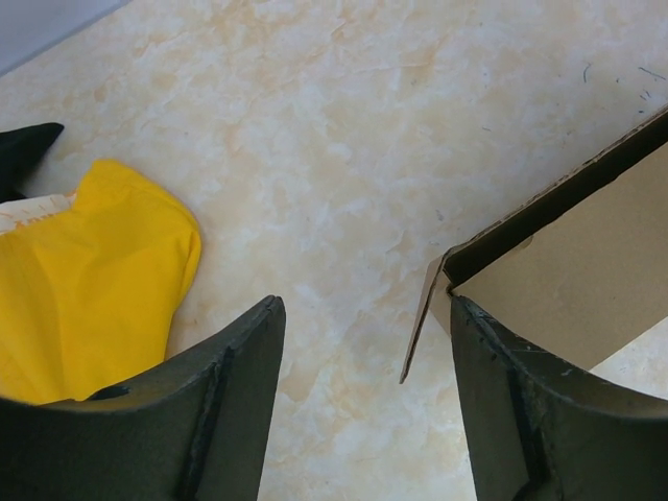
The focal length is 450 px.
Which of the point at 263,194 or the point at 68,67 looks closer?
the point at 263,194

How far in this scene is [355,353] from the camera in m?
0.380

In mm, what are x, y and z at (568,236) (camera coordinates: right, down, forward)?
(100, -6, 185)

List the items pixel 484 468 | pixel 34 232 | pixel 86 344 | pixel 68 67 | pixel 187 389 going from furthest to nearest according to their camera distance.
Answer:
1. pixel 68 67
2. pixel 34 232
3. pixel 86 344
4. pixel 484 468
5. pixel 187 389

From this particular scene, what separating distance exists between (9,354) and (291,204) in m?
0.243

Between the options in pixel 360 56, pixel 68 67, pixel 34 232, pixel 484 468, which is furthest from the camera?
pixel 68 67

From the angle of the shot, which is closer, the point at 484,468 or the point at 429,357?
the point at 484,468

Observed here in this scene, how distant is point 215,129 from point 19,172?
0.205m

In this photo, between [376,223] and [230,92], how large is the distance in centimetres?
20.7

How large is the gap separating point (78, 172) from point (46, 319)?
0.184 meters

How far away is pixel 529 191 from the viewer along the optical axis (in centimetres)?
37.8

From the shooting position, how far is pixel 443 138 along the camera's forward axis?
405 mm

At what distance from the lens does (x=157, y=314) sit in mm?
380

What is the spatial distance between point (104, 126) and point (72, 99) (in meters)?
0.057

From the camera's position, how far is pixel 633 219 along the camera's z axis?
0.597ft

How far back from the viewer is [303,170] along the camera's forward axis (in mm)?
428

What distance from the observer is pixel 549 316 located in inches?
7.18

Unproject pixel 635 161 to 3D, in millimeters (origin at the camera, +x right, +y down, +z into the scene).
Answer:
(132, -39, 187)

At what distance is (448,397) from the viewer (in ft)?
1.169

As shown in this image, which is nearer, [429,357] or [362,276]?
[429,357]

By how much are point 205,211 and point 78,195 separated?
119 millimetres

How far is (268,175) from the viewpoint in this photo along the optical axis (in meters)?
0.434

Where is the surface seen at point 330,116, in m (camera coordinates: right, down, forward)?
(-0.003, -0.129, 0.434)
